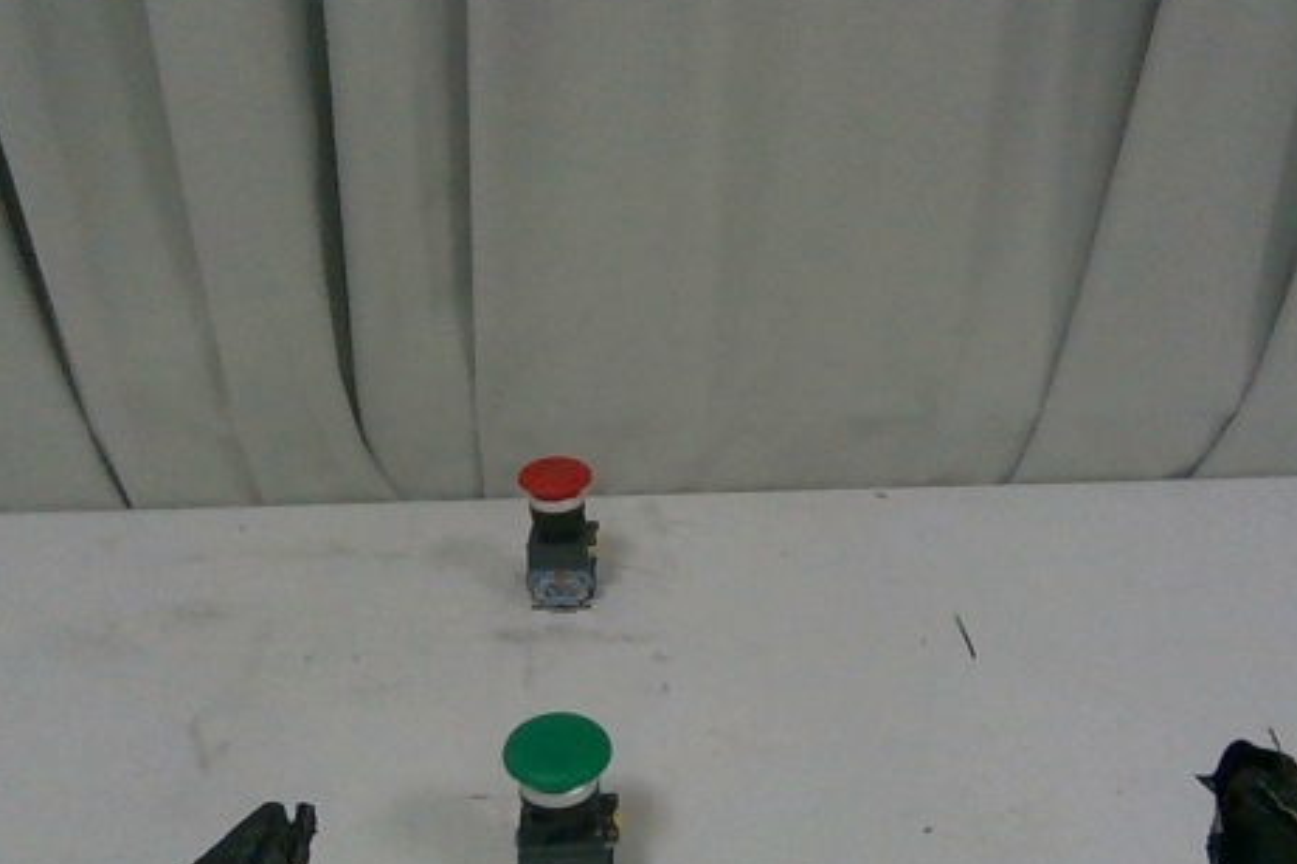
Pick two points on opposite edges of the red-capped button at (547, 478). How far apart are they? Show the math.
Physical span ≈ 3.8 cm
Endpoints: (519, 478), (592, 478)
Apparent span = 592 − 519 = 73 px
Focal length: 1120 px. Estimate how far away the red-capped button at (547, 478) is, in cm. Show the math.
Depth = focal length × physical span / apparent span = 1120 × 3.8 / 73 = 58.3 cm
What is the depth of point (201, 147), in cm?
56.5
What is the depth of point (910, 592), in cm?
61.4
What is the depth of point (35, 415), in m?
0.67
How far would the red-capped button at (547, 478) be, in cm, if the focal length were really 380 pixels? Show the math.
Depth = focal length × physical span / apparent span = 380 × 3.8 / 73 = 19.8 cm
